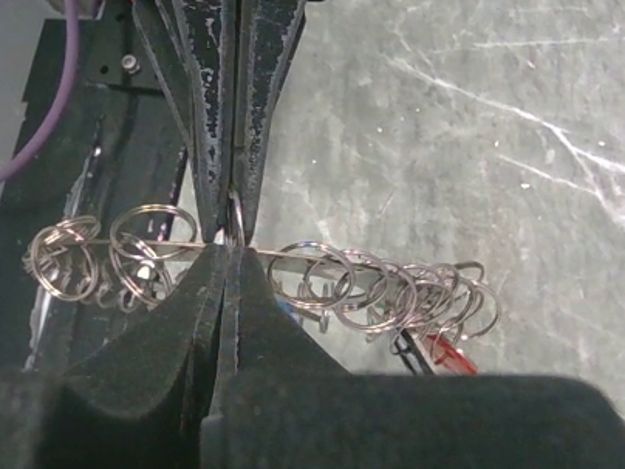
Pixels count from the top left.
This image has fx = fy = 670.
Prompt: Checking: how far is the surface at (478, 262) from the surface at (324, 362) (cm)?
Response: 31.6 centimeters

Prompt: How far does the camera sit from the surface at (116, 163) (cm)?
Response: 42.7 centimeters

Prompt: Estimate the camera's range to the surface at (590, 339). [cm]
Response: 37.4 centimeters

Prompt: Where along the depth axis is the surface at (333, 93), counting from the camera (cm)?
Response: 42.3 centimeters

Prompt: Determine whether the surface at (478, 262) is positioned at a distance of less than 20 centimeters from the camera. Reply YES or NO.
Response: NO

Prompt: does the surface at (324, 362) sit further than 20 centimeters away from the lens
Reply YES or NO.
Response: NO

